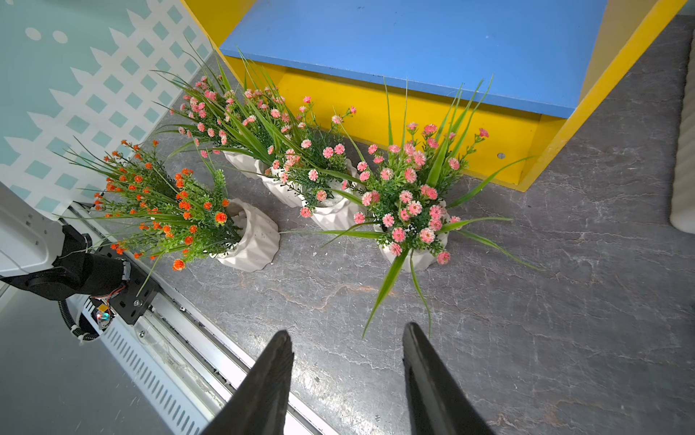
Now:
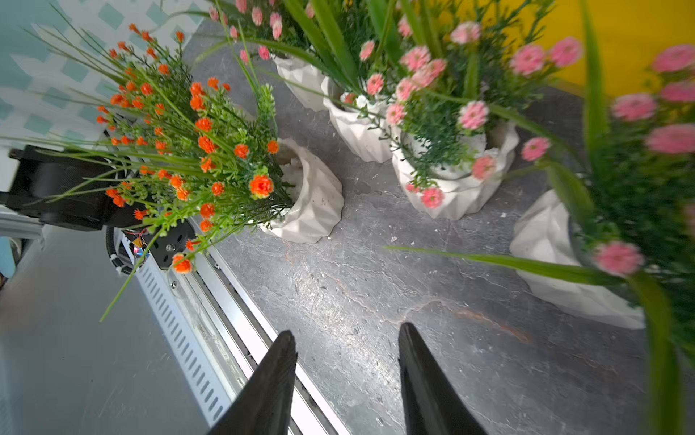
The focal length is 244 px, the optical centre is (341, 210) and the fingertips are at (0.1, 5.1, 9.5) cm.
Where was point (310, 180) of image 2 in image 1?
[251, 221]
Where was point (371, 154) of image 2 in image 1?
[294, 202]
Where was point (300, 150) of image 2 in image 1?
[244, 204]
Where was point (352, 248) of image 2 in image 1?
[288, 267]
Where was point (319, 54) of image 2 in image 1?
[250, 151]
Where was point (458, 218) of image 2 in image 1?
[347, 230]
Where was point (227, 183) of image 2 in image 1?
[199, 226]
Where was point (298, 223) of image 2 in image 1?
[246, 251]
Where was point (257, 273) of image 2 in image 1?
[218, 303]
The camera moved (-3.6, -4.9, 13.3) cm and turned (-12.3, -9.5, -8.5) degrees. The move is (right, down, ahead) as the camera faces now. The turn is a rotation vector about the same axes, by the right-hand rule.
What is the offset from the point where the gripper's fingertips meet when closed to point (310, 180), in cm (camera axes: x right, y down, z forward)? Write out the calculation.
Same point in image 1: (251, 221)
Lens distortion: small, but non-square pixels can throw off triangulation
Depth by eye: about 21.8 cm
Right of the camera = (x - centre x) * depth / focal length = (310 - 341) * 21.8 / 244 = -2.8 cm
Down from the camera = (y - centre y) * depth / focal length = (180 - 210) * 21.8 / 244 = -2.7 cm
Offset = (right, down, depth) - fingertips = (-2.8, -2.7, 21.8) - (0.1, 5.1, 9.5) = (-2.9, -7.8, 12.3) cm
Between the fingers? no
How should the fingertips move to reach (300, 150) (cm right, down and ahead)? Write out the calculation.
Same point in image 1: (244, 204)
Lens distortion: small
Corrected for the turn = (244, 204) rotated by (12.3, 9.5, 8.5) degrees = (292, 141)
Shift in y = 141 - 150 = -9 px, too small to triangulate
Depth by eye: about 23.0 cm
Right of the camera: about -3.9 cm
Down from the camera: about -5.2 cm
Offset = (right, down, depth) - fingertips = (-3.9, -5.2, 23.0) - (0.1, 5.1, 9.5) = (-4.0, -10.3, 13.5) cm
Between the fingers? no
